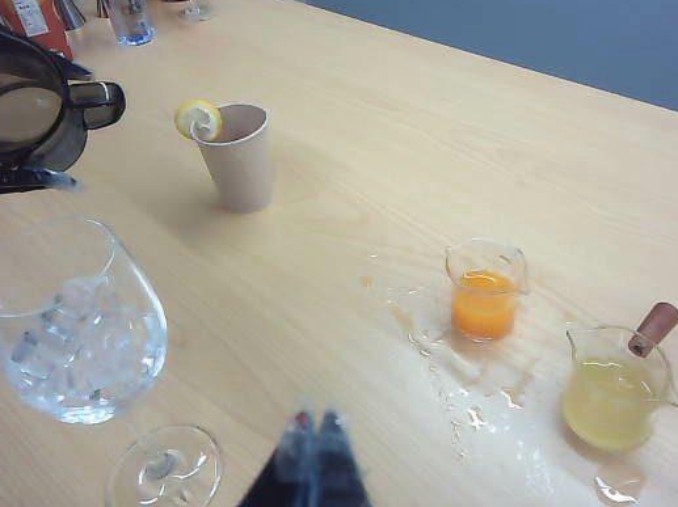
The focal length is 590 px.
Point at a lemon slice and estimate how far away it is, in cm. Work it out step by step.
Location: (199, 114)
Edge pixels: (175, 119), (222, 119)
Span in pixels = 222 - 175 = 47 px
True span ≈ 4.5 cm
Depth = focal length * true span / span in pixels = 590 * 4.5 / 47 = 56.5 cm
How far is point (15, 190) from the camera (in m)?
0.277
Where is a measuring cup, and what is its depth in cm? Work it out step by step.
Location: (617, 388)
Edge pixels: (568, 384), (675, 392)
Span in pixels = sqrt((675 - 568)^2 + (392 - 384)^2) = 107 px
True span ≈ 7.6 cm
Depth = focal length * true span / span in pixels = 590 * 7.6 / 107 = 41.9 cm
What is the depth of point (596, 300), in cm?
49.4
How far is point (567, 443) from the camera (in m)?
0.400
